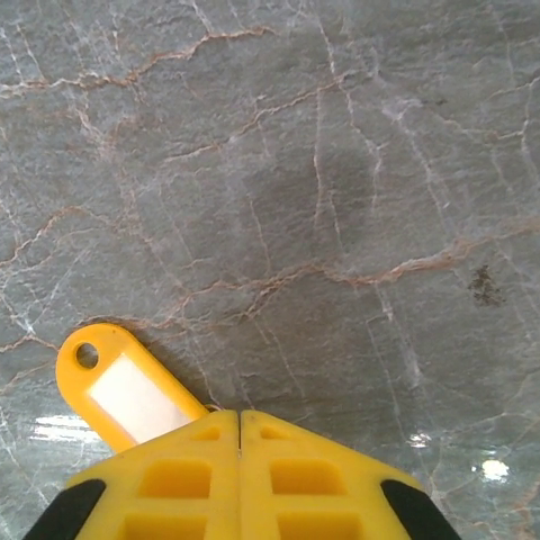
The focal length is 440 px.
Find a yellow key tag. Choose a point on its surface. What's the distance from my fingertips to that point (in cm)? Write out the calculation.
Where the fingertips would meet: pixel (243, 431), depth ≈ 9.3 cm
Yellow key tag: pixel (114, 383), depth ≈ 10.0 cm
Forward = object depth − fingertip depth = 10.0 − 9.3 = 0.7 cm
Right of the fingertips ≈ -3.0 cm
Down from the fingertips ≈ -0.9 cm
Total distance = √(forward² + right² + down²) = √(0.7² + (-3.0)² + (-0.9)²) = 3.2 cm
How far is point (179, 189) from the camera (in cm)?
9.6
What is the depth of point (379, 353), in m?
0.096
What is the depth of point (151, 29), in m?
0.091
